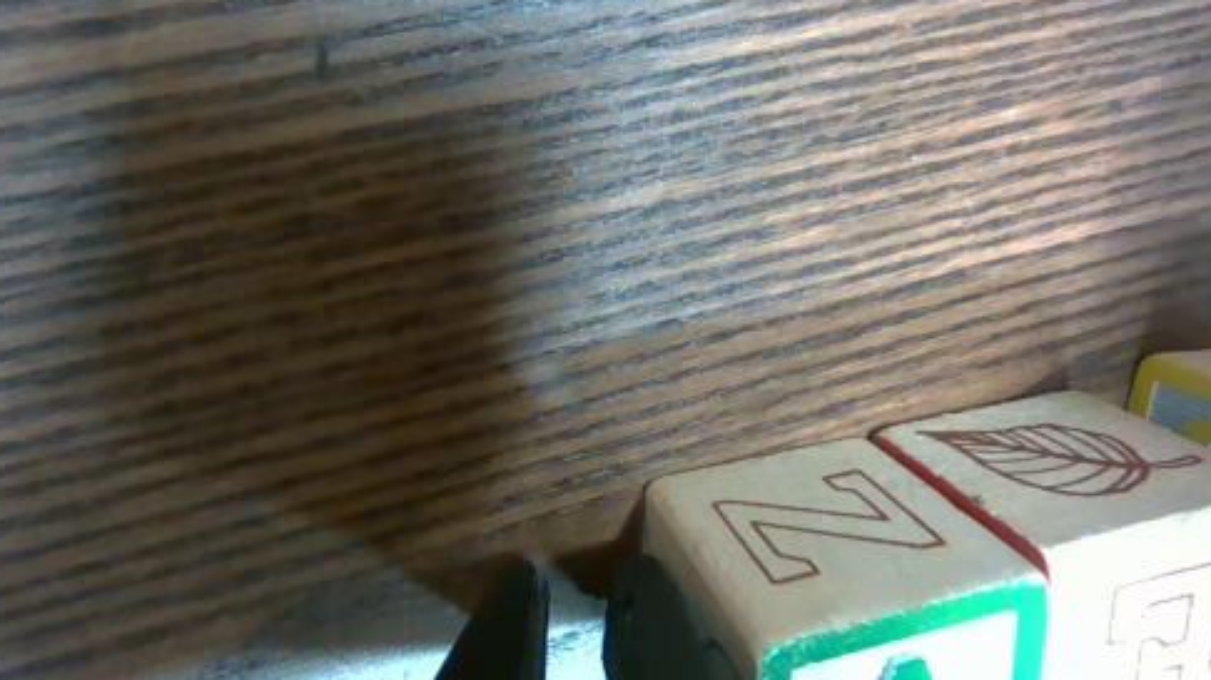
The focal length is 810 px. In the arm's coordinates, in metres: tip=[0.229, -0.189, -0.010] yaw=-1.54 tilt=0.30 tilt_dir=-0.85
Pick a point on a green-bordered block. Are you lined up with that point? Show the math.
Green-bordered block: at (865, 601)
Spot straight below the gripper: (555, 588)
Offset right in the image ≈ 0.021 m
Offset up in the image ≈ 0.014 m
Image right, in the arm's axes = (cos(yaw), sin(yaw)) = (cos(-1.54), sin(-1.54)) = (0.031, -1.000)
Image up, in the arm's axes = (-sin(yaw), cos(yaw)) = (1.000, 0.031)
Move = offset right * image right + offset up * image up = 0.021 * (0.031, -1.000) + 0.014 * (1.000, 0.031) = (0.015, -0.021) m
Goal = tip + move = (0.229, -0.189) + (0.015, -0.021) = (0.244, -0.210) m
Distance to move = sqrt(0.015^2 + (-0.021)^2) = 0.026 m
Lined up (within 0.02 m)? 0.026 >= 0.02, so no
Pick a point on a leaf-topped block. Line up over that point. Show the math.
Leaf-topped block: at (1157, 531)
Spot straight below the gripper: (555, 588)
Offset right in the image ≈ 0.052 m
Offset up in the image ≈ 0.018 m
Image right, in the arm's axes = (cos(yaw), sin(yaw)) = (cos(-1.54), sin(-1.54)) = (0.031, -1.000)
Image up, in the arm's axes = (-sin(yaw), cos(yaw)) = (1.000, 0.031)
Move = offset right * image right + offset up * image up = 0.052 * (0.031, -1.000) + 0.018 * (1.000, 0.031) = (0.020, -0.051) m
Goal = tip + move = (0.229, -0.189) + (0.020, -0.051) = (0.249, -0.240) m
Distance to move = sqrt(0.020^2 + (-0.051)^2) = 0.055 m
Lined up to begin with (within 0.02 m)? 0.055 >= 0.02, so no
